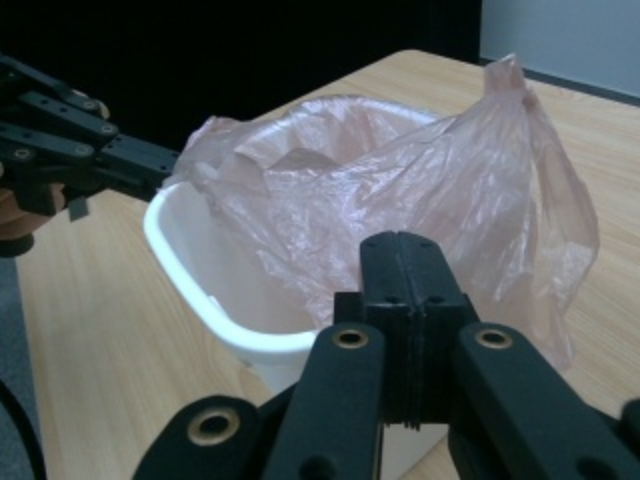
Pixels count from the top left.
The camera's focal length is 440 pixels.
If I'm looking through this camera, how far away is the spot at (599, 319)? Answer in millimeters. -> 268
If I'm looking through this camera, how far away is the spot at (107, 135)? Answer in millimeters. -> 224
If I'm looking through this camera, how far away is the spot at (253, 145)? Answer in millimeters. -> 203
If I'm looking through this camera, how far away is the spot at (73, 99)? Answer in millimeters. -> 238
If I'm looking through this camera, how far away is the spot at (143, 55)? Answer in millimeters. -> 1145
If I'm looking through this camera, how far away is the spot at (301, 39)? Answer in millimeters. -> 1387
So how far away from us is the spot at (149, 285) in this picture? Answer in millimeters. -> 400
